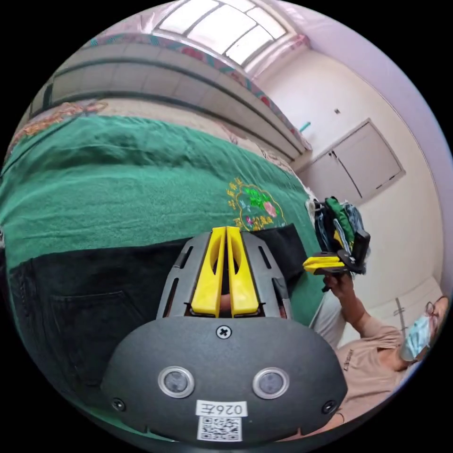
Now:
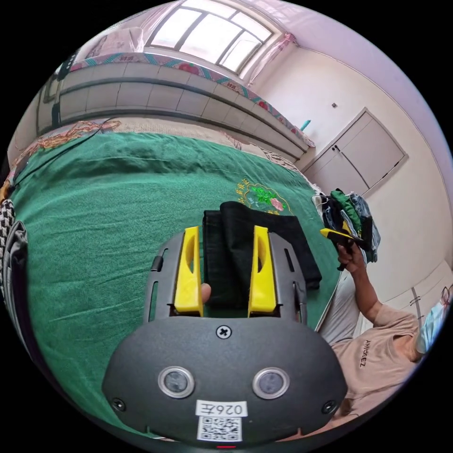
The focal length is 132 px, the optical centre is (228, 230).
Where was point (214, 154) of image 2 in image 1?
[206, 147]
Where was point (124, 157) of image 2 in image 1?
[101, 145]
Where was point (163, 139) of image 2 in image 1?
[149, 125]
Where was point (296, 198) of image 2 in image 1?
[290, 203]
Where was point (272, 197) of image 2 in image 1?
[265, 201]
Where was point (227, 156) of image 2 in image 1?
[221, 150]
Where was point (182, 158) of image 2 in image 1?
[168, 148]
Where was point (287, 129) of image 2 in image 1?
[286, 128]
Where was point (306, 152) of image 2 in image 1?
[302, 154]
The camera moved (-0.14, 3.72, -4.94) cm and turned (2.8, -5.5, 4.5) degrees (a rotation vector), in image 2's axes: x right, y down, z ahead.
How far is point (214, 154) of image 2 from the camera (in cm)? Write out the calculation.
Same point in image 1: (206, 147)
Lens distortion: too large to triangulate
Estimated depth: about 45.9 cm
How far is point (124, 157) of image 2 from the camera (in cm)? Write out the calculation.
Same point in image 1: (101, 145)
Lens distortion: too large to triangulate
Estimated depth: about 26.2 cm
